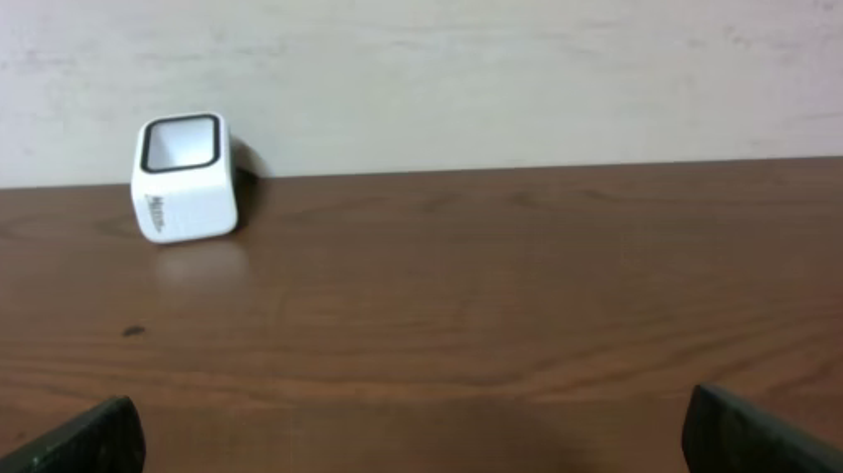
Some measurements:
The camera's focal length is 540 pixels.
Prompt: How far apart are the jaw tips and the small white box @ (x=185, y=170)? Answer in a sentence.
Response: The gap is 0.440 m.

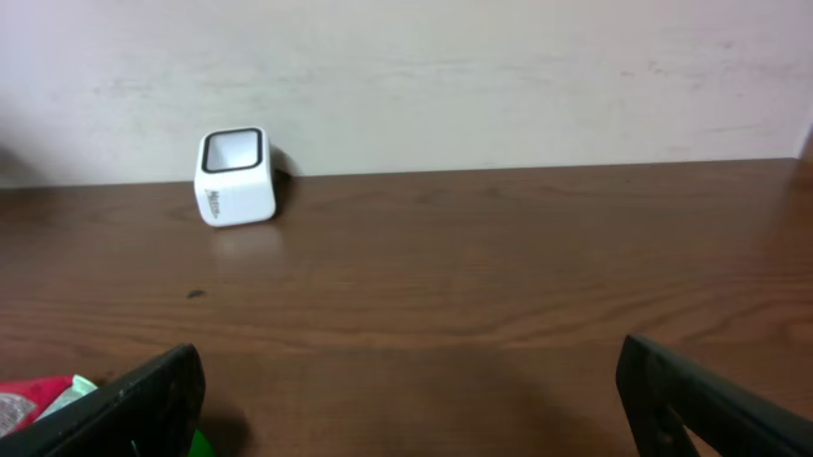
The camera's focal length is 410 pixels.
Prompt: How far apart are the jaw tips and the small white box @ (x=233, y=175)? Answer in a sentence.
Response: The gap is 0.430 m.

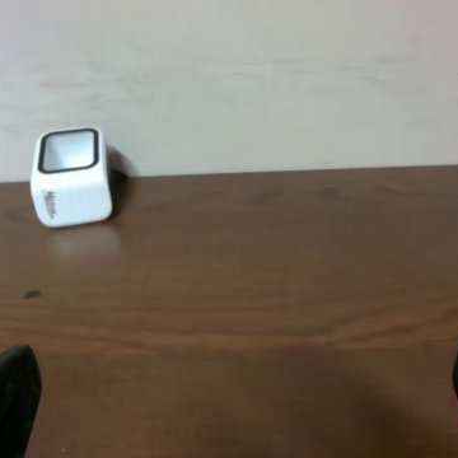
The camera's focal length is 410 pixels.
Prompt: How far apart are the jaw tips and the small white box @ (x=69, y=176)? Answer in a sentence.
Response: The gap is 0.431 m.

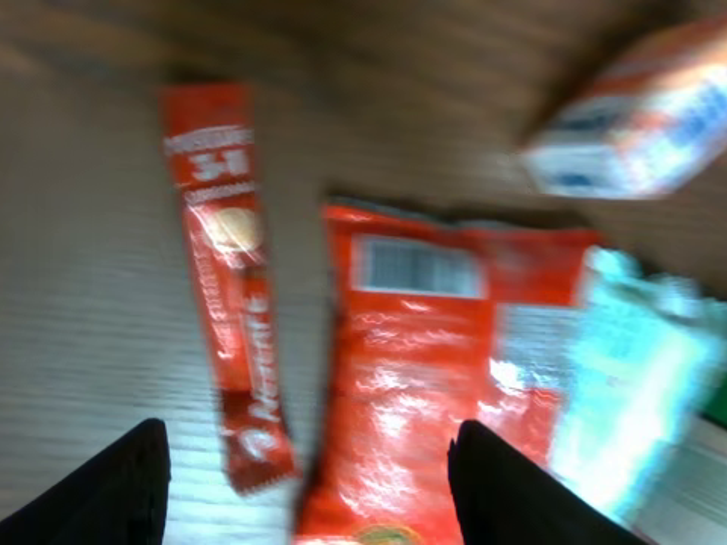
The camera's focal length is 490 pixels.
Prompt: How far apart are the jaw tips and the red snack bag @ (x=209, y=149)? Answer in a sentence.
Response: The gap is 0.120 m.

